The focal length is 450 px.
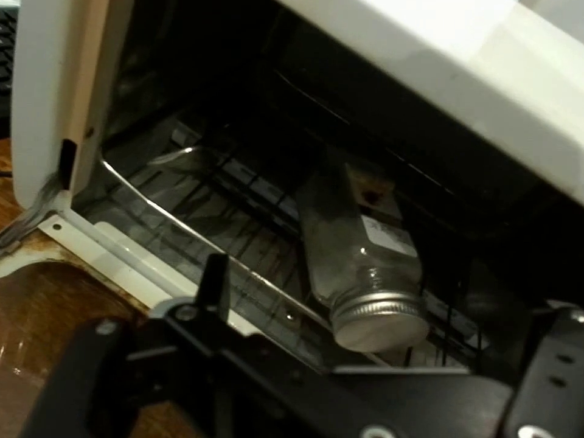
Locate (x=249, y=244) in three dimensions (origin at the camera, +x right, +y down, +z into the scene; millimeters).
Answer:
(-29, 17, 299)

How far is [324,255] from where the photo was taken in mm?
245

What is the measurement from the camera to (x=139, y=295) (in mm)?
228

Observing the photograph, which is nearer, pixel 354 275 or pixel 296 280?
pixel 354 275

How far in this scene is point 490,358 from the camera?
0.971 ft

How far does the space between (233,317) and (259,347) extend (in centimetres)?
15.0

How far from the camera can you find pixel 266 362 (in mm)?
89

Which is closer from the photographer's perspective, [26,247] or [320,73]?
[26,247]

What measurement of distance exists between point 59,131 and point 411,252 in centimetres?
17.7

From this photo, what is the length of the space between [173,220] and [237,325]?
0.217 feet

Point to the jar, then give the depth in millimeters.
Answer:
(339, 255), 233 millimeters

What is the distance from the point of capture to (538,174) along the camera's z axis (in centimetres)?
14.3

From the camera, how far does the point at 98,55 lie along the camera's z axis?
0.177 metres

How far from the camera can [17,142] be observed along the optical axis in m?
0.207

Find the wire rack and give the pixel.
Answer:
(260,278)

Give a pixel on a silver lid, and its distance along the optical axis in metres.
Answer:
(381, 325), 0.212 metres

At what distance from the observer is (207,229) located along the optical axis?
291 mm

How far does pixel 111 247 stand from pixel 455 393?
0.196 m

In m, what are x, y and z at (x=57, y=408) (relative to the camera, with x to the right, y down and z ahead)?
(-0.043, 0.035, 0.080)

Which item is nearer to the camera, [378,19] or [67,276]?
[378,19]
